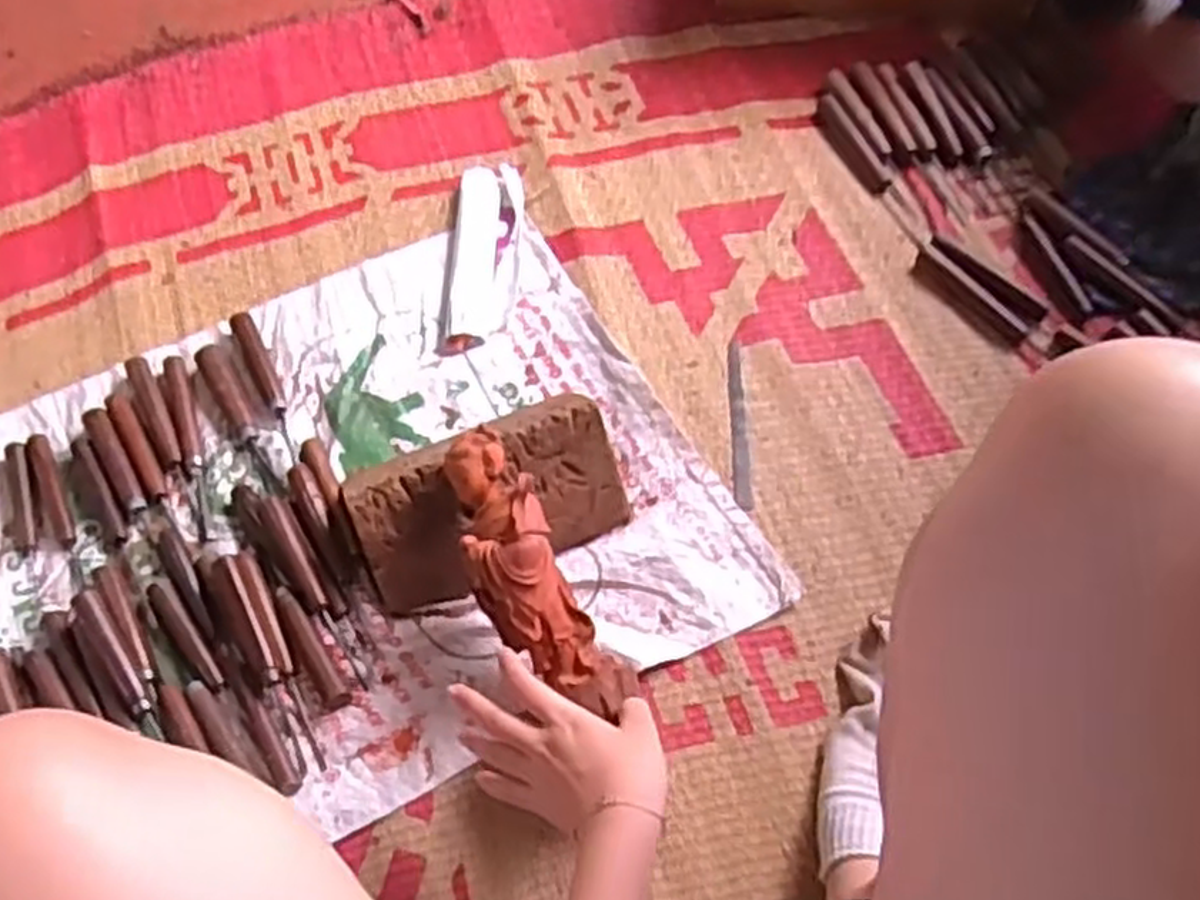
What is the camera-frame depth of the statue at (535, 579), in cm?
71.7
